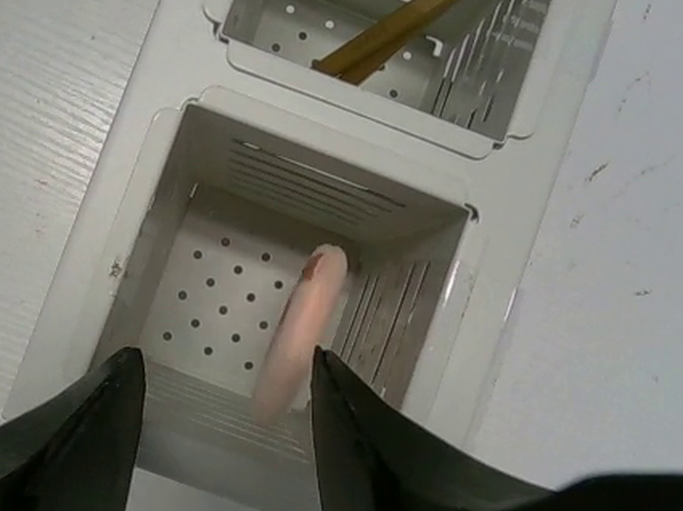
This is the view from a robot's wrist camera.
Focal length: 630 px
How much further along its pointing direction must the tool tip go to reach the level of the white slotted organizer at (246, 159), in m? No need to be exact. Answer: approx. 0.07 m
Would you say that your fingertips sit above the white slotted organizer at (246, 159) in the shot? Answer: no
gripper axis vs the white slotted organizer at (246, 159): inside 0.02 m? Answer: yes
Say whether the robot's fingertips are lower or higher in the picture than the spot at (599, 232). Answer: lower
